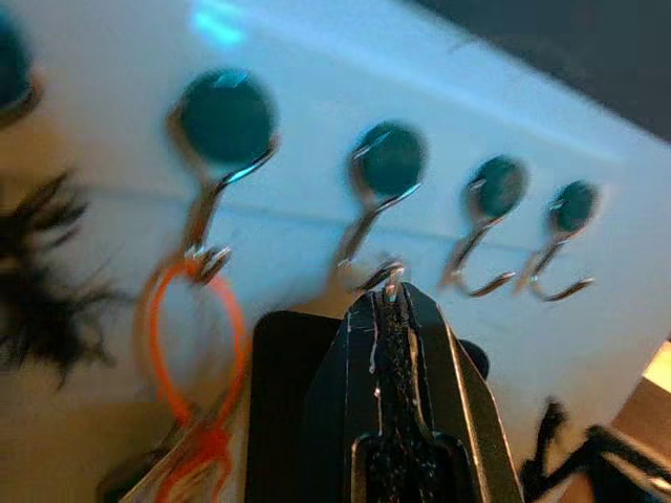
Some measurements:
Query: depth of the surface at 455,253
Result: From the viewpoint of this photo, the surface at 455,253 is 15.0 cm away.
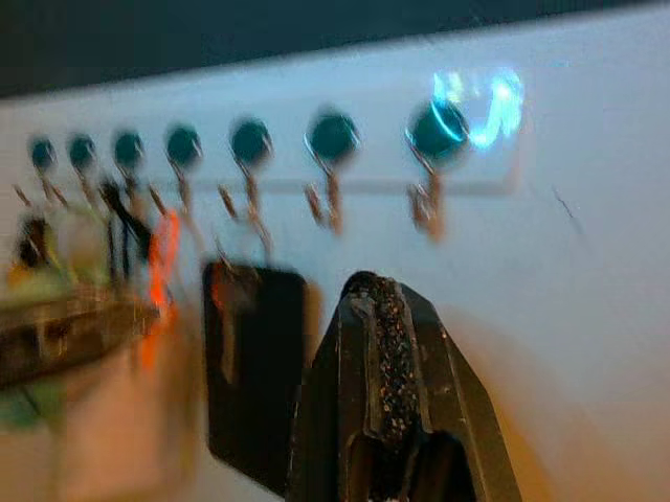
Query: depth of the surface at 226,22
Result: From the viewpoint of this photo, the surface at 226,22 is 19.5 cm away.
